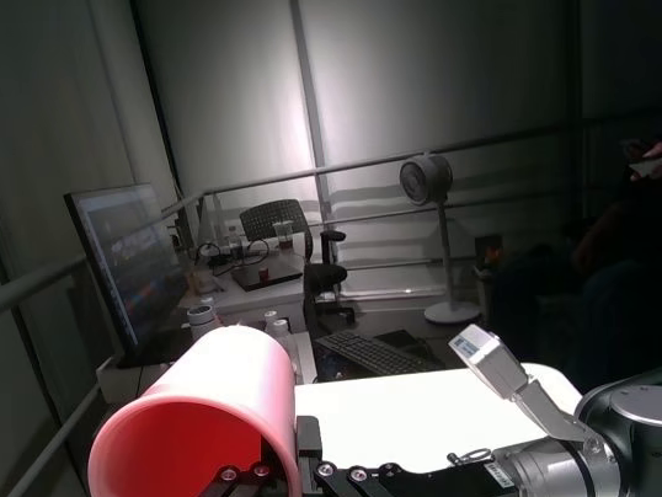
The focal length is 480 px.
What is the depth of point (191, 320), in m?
1.17
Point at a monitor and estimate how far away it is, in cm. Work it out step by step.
Position in the image: (118, 222)
Edge pixels: (107, 189), (160, 326)
Size in pixels = √((160 - 107)² + (326 - 189)²) = 147 px
Real size ≈ 35.0 cm
Distance = focal length · real size / size in pixels = 480 · 35.0 / 147 = 114.3 cm
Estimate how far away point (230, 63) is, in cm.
304.0
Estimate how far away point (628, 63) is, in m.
2.62
